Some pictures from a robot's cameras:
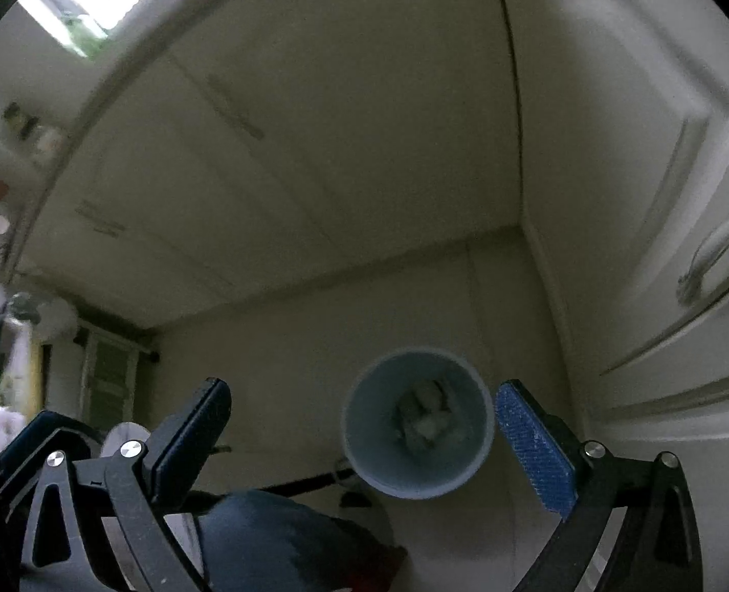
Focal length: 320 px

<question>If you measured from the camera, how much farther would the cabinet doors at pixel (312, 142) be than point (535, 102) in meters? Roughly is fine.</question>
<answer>Roughly 0.11 m.</answer>
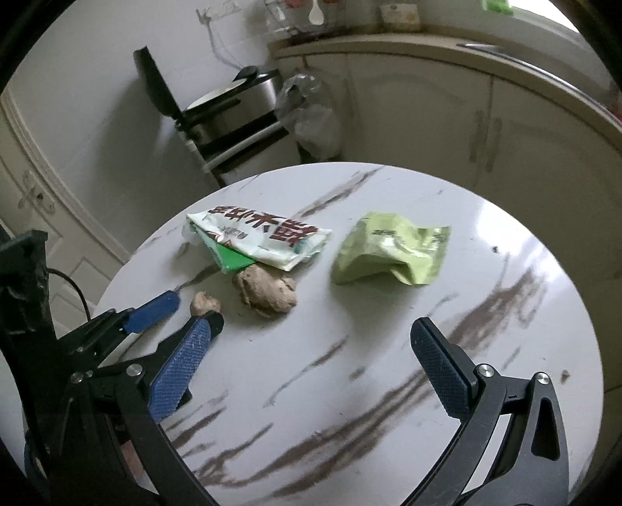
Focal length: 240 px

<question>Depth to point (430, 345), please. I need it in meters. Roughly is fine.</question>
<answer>Close to 0.09 m.</answer>
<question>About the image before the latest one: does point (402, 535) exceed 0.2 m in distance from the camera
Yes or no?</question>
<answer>Yes.</answer>
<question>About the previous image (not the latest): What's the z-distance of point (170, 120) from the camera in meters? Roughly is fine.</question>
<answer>The camera is 0.36 m from point (170, 120).</answer>
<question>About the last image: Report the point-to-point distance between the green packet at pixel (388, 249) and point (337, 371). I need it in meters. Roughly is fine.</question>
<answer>Around 0.08 m, point to point.</answer>
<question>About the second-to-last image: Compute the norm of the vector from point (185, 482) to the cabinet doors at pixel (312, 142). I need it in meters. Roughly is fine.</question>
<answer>Somewhere around 0.49 m.</answer>
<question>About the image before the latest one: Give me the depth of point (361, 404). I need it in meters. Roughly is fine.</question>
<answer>Somewhere near 0.51 m.</answer>
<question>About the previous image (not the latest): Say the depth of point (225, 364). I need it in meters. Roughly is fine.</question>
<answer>Around 0.90 m.</answer>
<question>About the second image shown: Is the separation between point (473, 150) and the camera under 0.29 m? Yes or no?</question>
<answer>No.</answer>
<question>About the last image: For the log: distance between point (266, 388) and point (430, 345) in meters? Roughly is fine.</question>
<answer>Best guess: 0.10 m.</answer>
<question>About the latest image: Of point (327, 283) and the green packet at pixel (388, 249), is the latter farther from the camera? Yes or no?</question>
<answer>No.</answer>
